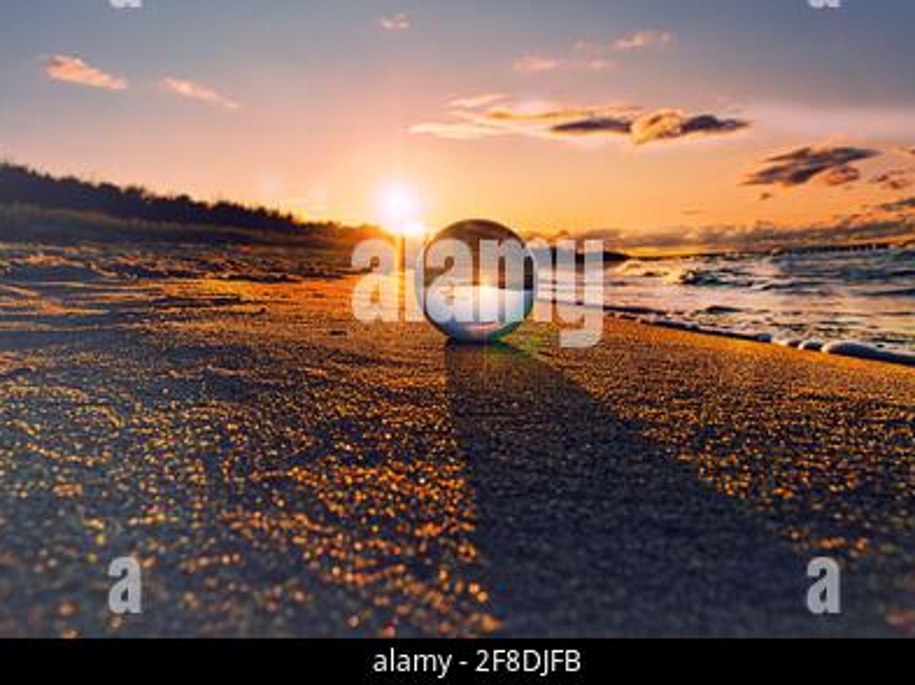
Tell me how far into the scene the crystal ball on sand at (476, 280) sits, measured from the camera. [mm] Approximately 490 mm.
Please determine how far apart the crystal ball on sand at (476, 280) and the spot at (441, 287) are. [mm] Around 29 mm.
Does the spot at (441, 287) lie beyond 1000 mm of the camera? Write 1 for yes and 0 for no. 0
